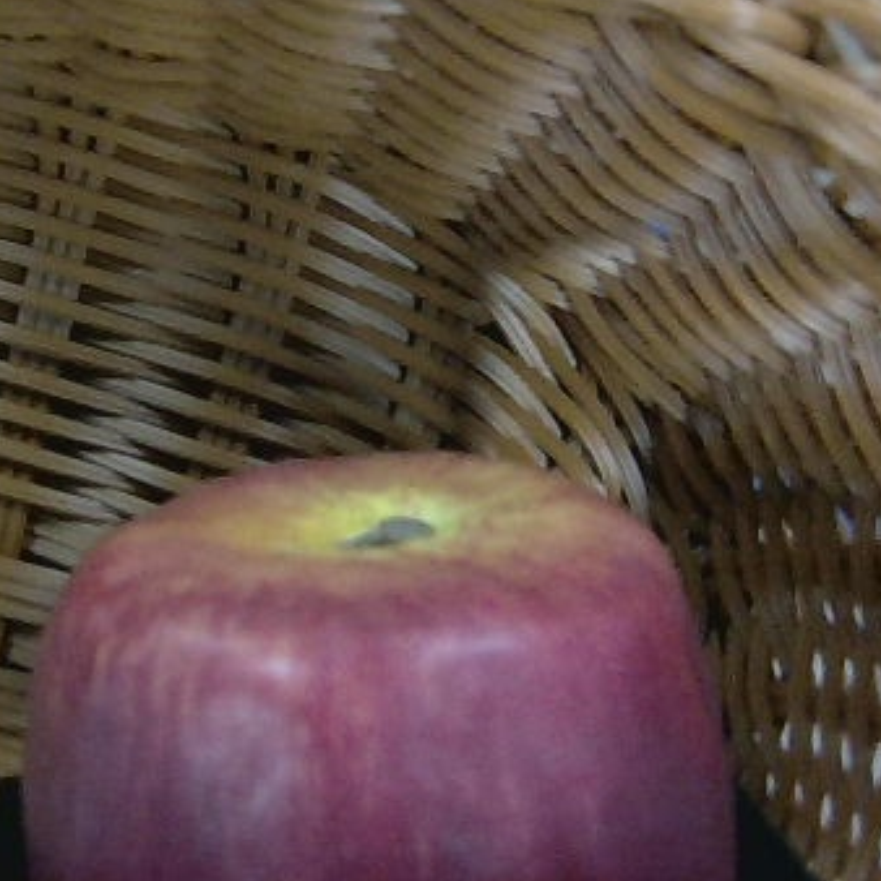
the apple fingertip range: 5.4 cm
